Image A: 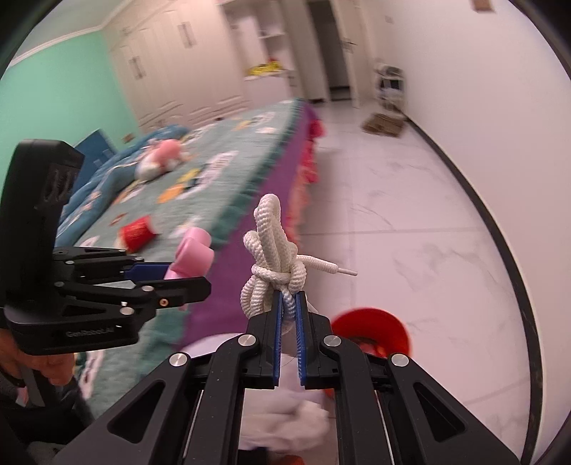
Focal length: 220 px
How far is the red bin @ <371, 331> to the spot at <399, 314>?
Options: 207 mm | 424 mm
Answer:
207 mm
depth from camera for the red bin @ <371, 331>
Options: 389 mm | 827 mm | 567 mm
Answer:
567 mm
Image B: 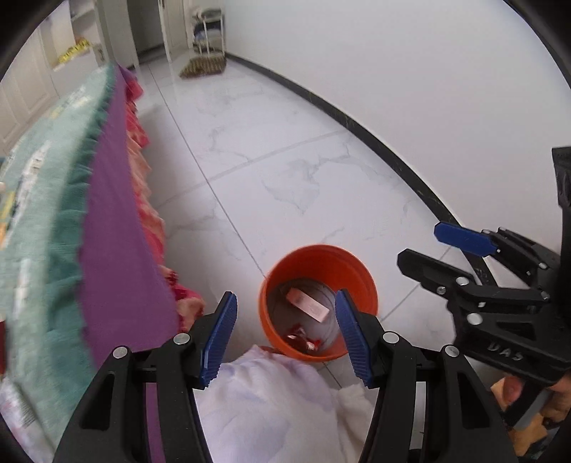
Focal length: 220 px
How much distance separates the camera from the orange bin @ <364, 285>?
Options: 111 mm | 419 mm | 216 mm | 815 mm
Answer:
419 mm
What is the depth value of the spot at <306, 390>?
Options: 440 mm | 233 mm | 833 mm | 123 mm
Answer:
233 mm
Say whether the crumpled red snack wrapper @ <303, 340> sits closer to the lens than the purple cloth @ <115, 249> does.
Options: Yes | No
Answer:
No
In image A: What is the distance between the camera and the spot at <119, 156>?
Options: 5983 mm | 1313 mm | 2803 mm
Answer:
1313 mm
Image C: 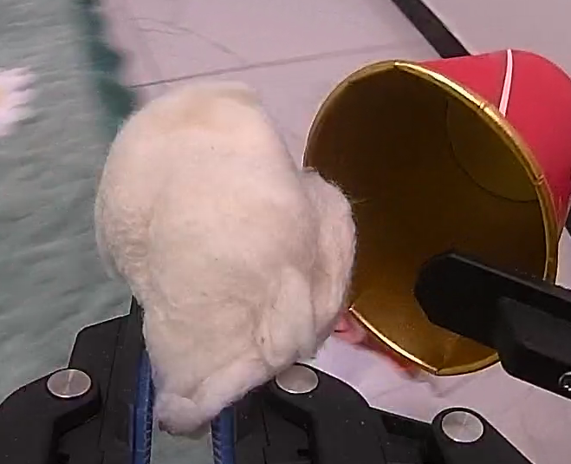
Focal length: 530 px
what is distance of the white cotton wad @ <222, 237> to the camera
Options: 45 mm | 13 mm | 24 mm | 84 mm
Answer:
84 mm
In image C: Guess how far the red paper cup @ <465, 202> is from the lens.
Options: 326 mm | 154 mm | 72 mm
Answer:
154 mm
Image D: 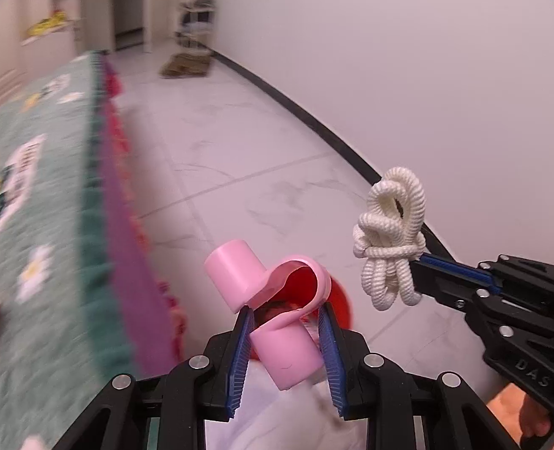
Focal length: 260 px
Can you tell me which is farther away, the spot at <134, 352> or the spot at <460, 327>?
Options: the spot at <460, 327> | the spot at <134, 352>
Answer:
the spot at <460, 327>
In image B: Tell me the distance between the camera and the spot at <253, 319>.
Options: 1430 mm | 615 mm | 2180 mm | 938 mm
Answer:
615 mm
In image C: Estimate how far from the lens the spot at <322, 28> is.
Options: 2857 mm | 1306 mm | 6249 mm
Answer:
1306 mm
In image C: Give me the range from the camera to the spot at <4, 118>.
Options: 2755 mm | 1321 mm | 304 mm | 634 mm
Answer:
304 mm
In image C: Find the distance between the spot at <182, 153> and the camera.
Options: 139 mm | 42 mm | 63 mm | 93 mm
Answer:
93 mm
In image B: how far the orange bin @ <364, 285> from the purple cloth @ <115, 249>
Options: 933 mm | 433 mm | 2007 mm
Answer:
433 mm
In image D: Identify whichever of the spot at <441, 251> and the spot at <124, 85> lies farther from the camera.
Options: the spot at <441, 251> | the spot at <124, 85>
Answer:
the spot at <124, 85>
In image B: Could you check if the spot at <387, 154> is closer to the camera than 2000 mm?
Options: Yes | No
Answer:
Yes
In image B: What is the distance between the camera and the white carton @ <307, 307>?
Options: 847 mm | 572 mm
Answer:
572 mm
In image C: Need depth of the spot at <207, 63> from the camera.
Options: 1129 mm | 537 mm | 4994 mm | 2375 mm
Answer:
1129 mm
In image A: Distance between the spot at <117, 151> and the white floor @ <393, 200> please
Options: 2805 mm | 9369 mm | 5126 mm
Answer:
2805 mm
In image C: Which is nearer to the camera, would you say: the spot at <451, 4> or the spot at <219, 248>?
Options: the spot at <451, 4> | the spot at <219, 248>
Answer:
the spot at <219, 248>
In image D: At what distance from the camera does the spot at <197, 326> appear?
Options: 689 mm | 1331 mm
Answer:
689 mm
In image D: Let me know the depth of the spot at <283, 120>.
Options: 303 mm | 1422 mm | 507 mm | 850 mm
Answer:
1422 mm
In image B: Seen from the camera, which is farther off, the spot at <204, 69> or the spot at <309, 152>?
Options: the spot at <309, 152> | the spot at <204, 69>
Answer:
the spot at <204, 69>
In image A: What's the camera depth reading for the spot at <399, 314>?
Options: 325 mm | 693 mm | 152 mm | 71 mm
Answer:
693 mm
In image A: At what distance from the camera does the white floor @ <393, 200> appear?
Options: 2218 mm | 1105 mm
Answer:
1105 mm
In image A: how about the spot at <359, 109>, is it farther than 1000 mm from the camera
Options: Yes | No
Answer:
Yes
